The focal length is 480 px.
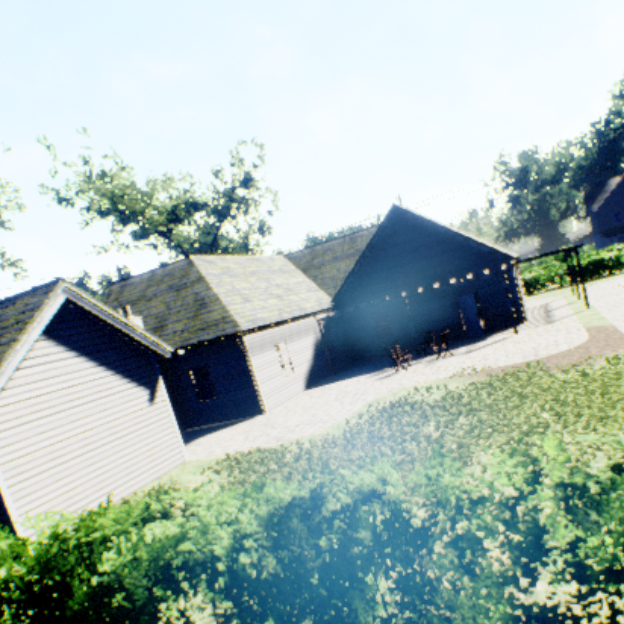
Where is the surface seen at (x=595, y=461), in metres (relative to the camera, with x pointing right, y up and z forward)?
(4.36, -2.30, 6.77)

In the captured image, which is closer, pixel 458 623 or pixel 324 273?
pixel 458 623

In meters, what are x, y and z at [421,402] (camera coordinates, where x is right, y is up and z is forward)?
(3.24, -2.68, 13.75)

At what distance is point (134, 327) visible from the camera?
46.8ft

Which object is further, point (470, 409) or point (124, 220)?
point (124, 220)

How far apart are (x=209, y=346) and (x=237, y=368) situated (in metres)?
1.49

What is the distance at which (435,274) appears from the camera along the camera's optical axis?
85.4ft

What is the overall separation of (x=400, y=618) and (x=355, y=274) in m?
24.4

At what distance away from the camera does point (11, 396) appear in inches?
452

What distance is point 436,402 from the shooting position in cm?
1334

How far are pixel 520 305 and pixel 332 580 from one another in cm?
2339

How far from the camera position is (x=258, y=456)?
1312 cm

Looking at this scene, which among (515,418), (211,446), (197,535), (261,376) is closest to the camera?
(197,535)

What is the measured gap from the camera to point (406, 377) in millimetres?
18590

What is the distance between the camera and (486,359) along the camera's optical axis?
17.5 m

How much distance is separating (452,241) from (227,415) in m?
14.5

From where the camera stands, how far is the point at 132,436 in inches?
545

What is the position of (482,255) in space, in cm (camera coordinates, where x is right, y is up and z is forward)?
(894, 289, 2488)

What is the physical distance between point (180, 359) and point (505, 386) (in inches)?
542

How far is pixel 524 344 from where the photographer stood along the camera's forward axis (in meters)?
18.4

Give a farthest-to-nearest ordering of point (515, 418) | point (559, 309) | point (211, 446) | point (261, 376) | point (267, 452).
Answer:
point (559, 309)
point (261, 376)
point (211, 446)
point (267, 452)
point (515, 418)

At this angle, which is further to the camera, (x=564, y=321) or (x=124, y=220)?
(x=124, y=220)

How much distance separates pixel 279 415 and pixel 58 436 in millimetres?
7948
